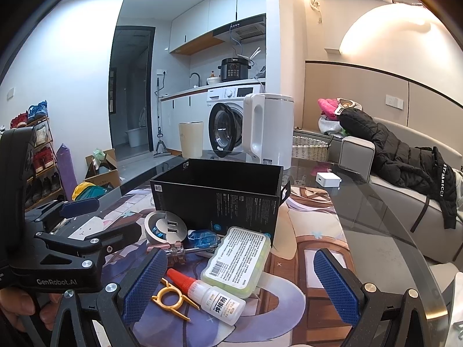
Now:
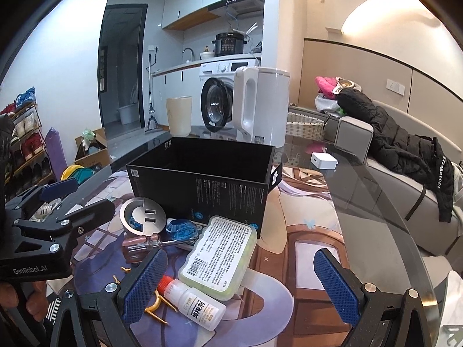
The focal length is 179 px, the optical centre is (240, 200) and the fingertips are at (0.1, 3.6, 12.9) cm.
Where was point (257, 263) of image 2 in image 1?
[271, 267]
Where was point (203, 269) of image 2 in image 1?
[224, 270]
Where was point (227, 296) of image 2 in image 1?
[246, 293]
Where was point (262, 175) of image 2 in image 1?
[274, 189]
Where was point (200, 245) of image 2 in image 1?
[221, 250]
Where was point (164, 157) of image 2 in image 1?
[183, 176]
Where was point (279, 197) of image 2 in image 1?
[288, 212]
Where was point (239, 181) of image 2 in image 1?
[254, 194]
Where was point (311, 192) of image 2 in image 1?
[317, 207]
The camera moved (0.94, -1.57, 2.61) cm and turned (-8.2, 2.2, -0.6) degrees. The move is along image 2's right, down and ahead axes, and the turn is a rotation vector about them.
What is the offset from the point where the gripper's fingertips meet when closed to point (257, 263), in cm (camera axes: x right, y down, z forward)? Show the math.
Same point in image 1: (271, 267)
Lens distortion: too large to triangulate
Depth by eye ≈ 17.6 cm
Right of the camera ≈ 1.7 cm
Down from the camera ≈ 6.5 cm
From the fingertips = (right, down, depth) - fingertips = (1.7, 6.5, 17.6) - (0.1, 3.6, 12.9) = (1.6, 2.9, 4.7) cm
Between the fingers? no
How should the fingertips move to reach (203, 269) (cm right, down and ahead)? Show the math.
Same point in image 1: (224, 270)
Lens distortion: small
Without the rotation = (224, 270) rotated by (8.2, -2.2, 0.6) degrees = (217, 242)
Shift in y = 242 - 269 = -27 px
Pixels from centre = 242 - 200 = 42 px
Depth = (focal length * move down - pixels from centre * move ahead) / shift = (179 * (-1.57) - 42 * 2.61) / (-27) = (-281.03 - 109.62) / (-27) = -390.65 / (-27) = 14.5 cm
Right of the camera ≈ -3.3 cm
Down from the camera ≈ 6.0 cm
From the fingertips = (right, down, depth) - fingertips = (-3.3, 6.0, 14.5) - (0.1, 3.6, 12.9) = (-3.4, 2.4, 1.6) cm
Between the fingers? no
